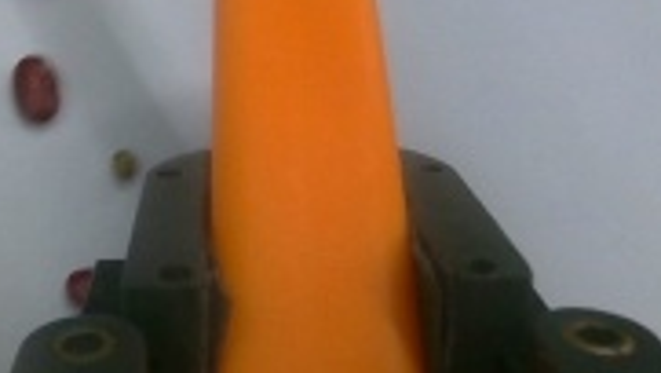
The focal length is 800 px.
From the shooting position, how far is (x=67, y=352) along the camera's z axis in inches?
2.72

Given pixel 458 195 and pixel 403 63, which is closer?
pixel 458 195

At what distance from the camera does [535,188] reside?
7.47 inches

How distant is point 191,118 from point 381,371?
100mm

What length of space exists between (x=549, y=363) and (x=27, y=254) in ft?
0.334

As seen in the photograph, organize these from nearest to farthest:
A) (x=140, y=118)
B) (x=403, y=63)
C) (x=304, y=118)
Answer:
(x=304, y=118), (x=140, y=118), (x=403, y=63)

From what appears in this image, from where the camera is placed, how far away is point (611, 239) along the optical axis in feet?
0.625

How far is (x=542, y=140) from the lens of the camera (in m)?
0.197

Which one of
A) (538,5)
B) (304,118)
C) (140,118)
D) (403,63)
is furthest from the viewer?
(538,5)

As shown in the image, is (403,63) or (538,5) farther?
(538,5)

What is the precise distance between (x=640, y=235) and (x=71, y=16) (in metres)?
0.139

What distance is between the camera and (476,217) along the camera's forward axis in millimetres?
89

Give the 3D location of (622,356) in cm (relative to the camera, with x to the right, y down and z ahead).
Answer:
(2.4, 1.4, 7.0)

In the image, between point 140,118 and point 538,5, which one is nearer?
point 140,118

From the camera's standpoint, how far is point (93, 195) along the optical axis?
15.0cm

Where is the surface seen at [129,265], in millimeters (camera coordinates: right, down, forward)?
(-20, 8, 77)

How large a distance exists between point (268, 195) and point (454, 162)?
0.109m

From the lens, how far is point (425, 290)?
3.19 inches

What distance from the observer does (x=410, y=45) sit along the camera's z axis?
0.197m

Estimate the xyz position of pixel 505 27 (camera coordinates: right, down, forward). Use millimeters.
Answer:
(44, -41, 211)

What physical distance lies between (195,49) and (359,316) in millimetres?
110

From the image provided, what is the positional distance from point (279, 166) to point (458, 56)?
128 mm

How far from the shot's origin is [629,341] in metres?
0.073
